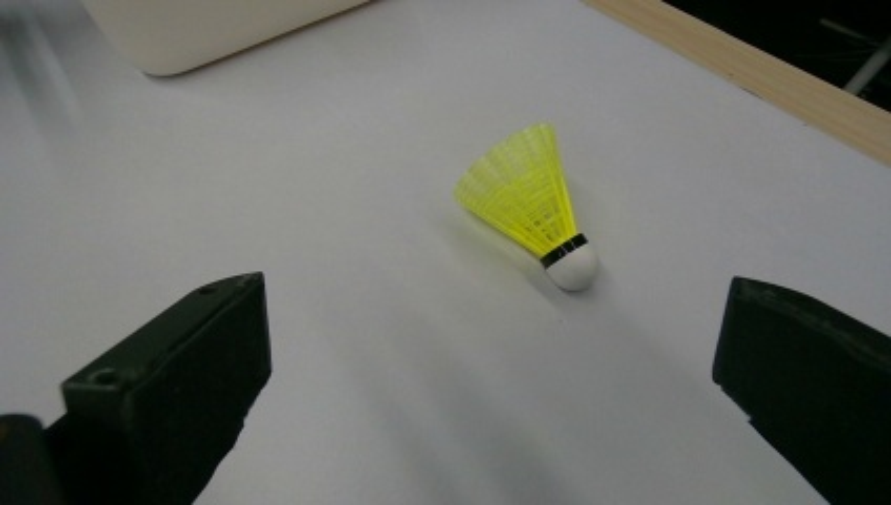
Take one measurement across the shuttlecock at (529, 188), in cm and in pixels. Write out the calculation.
Real size ~ 7.3 cm
Edge pixels: (491, 150), (594, 253)
Size in the image = sqrt((594 - 491)**2 + (253 - 150)**2) = 146 px
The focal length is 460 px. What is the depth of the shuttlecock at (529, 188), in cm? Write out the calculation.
Distance from the camera = focal length * real size / size in the image = 460 * 7.3 / 146 = 23.0 cm
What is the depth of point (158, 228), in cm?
26.3
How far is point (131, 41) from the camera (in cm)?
30.4
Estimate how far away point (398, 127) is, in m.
0.308
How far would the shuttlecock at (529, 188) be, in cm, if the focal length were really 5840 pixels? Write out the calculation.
Distance from the camera = focal length * real size / size in the image = 5840 * 7.3 / 146 = 292.0 cm
